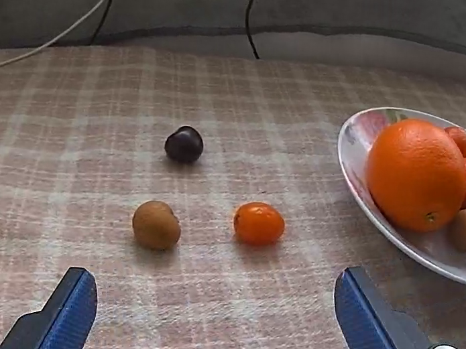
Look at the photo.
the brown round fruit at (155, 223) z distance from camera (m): 0.21
